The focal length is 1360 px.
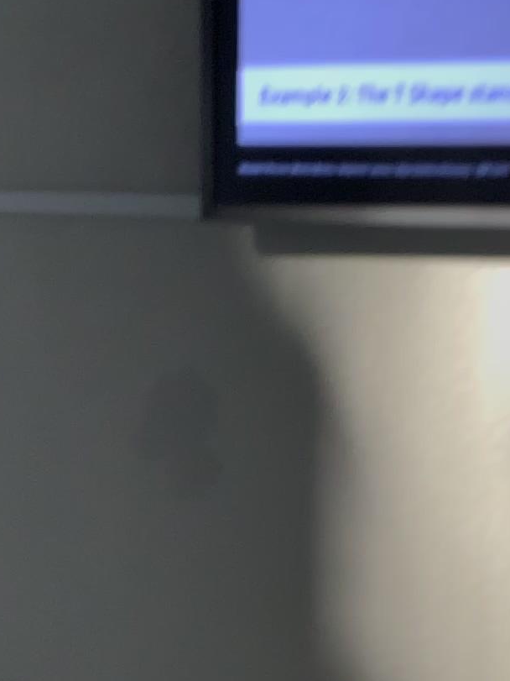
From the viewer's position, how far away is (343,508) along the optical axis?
200 cm

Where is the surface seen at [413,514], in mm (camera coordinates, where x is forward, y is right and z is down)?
(1964, 229, 251)

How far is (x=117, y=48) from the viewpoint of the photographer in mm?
2013

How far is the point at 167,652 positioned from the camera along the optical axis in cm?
214

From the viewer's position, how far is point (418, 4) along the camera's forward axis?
1.77 meters

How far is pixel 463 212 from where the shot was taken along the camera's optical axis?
1.82m

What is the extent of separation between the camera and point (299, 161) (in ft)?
6.10

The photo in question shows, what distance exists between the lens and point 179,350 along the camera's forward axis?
205 cm

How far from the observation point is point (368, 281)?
6.35ft

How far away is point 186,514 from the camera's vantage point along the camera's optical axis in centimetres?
209
